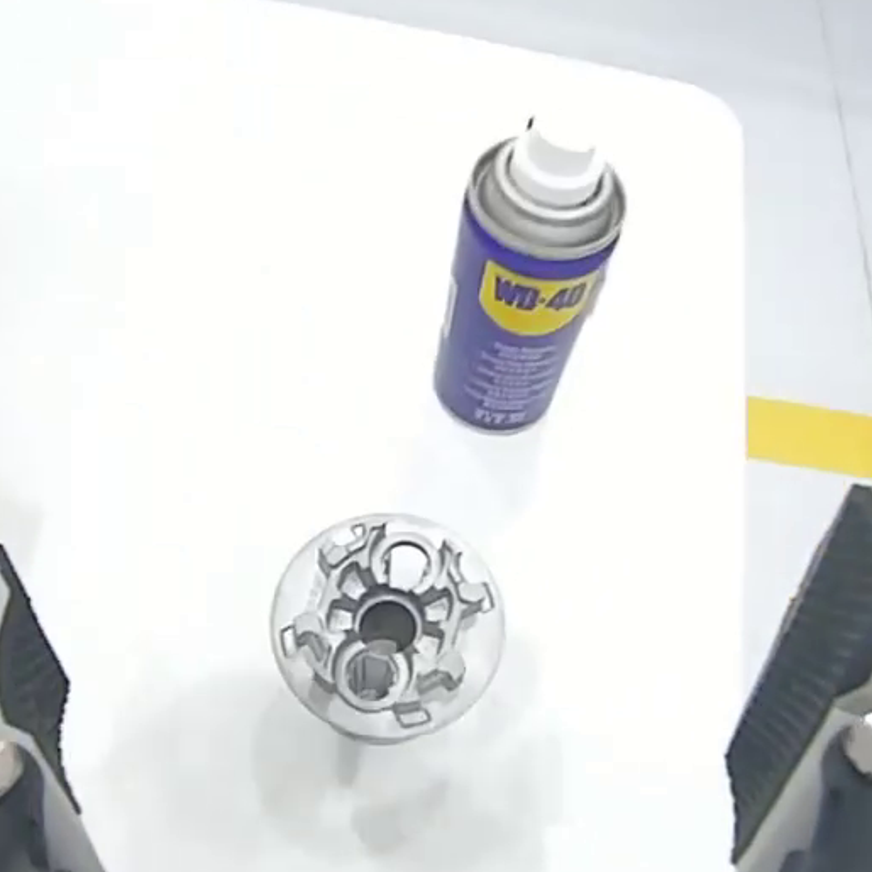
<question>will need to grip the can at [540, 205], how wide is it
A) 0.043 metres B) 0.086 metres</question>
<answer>A)</answer>
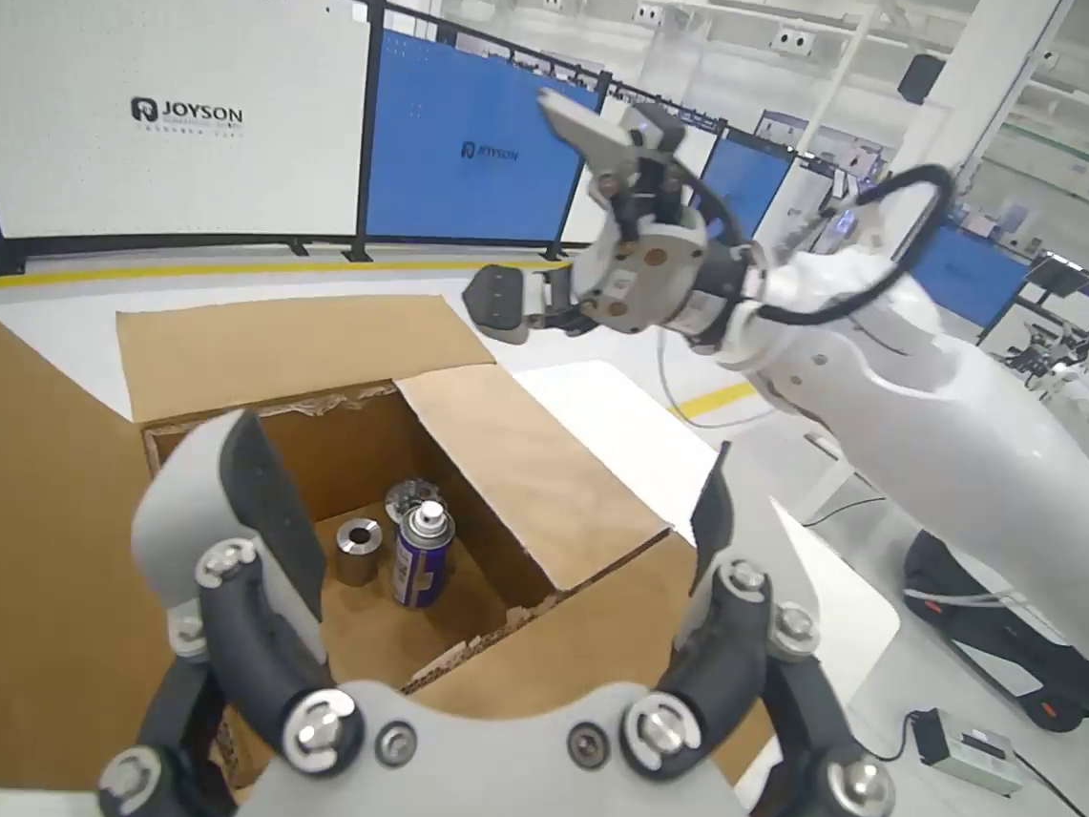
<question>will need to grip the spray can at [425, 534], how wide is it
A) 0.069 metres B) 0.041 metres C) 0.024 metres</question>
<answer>B)</answer>
